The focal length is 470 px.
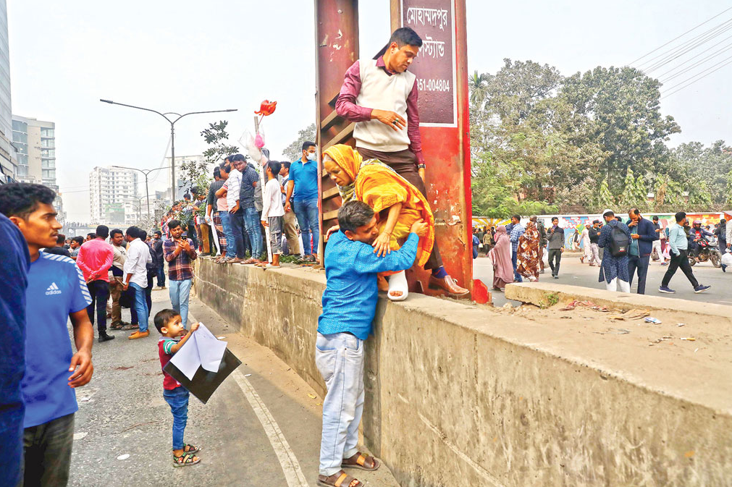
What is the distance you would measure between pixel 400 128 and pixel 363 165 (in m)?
0.50

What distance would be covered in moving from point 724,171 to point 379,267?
80.3m

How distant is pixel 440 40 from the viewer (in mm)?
4681

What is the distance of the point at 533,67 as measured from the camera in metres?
45.7

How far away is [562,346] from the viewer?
184 centimetres

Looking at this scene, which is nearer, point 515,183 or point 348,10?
point 348,10

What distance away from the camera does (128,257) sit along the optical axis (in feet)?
27.3

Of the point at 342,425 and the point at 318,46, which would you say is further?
the point at 318,46

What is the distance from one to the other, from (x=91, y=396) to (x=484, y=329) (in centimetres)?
473

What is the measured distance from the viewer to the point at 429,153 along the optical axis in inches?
183

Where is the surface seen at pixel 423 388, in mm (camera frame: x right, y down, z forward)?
(329, 827, 2671)

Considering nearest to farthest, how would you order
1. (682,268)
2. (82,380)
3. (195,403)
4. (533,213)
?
(82,380) < (195,403) < (682,268) < (533,213)

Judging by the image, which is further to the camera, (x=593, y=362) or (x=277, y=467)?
(x=277, y=467)

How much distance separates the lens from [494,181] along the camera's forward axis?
32944mm

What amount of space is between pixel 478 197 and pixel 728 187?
67.5 feet

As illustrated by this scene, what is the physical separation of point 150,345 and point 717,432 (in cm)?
779

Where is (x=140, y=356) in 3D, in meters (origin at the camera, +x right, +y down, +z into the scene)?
(-3.27, 1.63, 6.82)

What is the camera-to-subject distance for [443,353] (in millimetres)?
2454

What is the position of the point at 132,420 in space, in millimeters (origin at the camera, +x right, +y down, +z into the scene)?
(-2168, 1649, 4380)

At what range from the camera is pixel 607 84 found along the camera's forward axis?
4051cm

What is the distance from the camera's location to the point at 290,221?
9061mm

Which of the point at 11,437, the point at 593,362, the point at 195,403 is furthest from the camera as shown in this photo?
the point at 195,403

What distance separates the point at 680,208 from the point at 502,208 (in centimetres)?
1136
